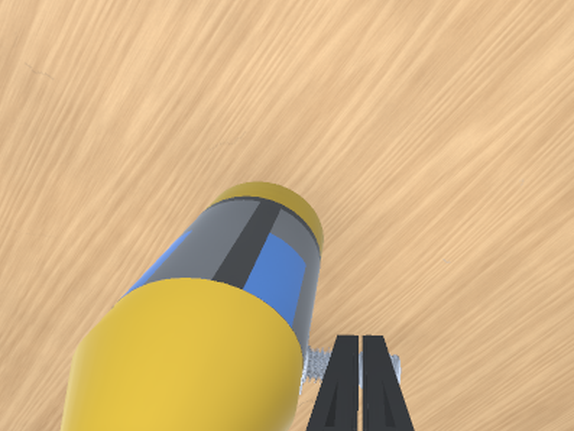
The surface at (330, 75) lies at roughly 11.6 centimeters from the camera.
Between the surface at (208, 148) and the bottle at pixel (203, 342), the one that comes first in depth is the bottle at pixel (203, 342).
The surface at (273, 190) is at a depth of 13.2 centimeters.
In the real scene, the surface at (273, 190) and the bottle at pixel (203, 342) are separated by 7.1 centimeters, point to point.
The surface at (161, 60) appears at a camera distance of 12.6 centimeters.
